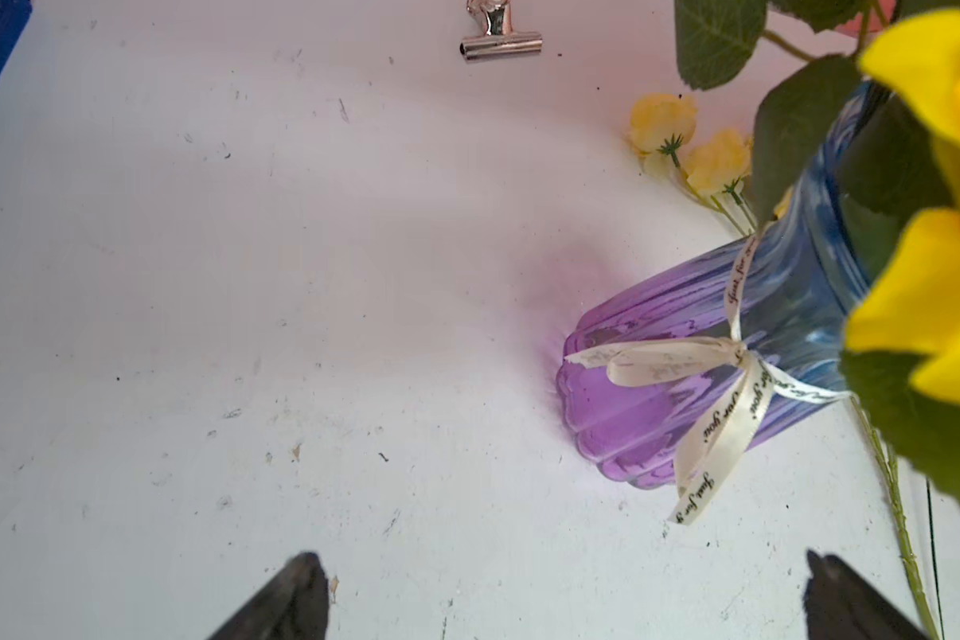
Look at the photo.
gripper has to go left to reach the ribbon?

No.

Figure out the three-component gripper-frame offset to the silver binder clip. Roughly is fine.

Shift 4cm left, 6cm up and 38cm forward.

What is the depth gap between the gripper fingertips and the ribbon, along the approach direction only? Roughly is fine.

I'd say 13cm.

